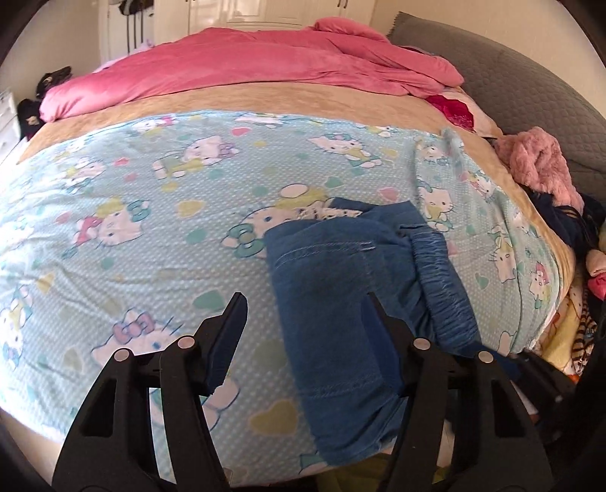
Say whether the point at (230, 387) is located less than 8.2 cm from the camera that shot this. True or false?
False
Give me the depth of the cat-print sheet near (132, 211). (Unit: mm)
The camera is 229 mm from the cat-print sheet near (132, 211).
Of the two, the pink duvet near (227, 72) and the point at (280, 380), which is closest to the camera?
The point at (280, 380) is nearer the lens.
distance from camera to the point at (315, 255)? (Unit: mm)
Depth: 165 mm.
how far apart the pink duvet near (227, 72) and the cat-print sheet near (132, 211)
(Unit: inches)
roughly 21.3 in
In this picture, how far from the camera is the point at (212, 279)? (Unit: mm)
Estimated at 196 mm.
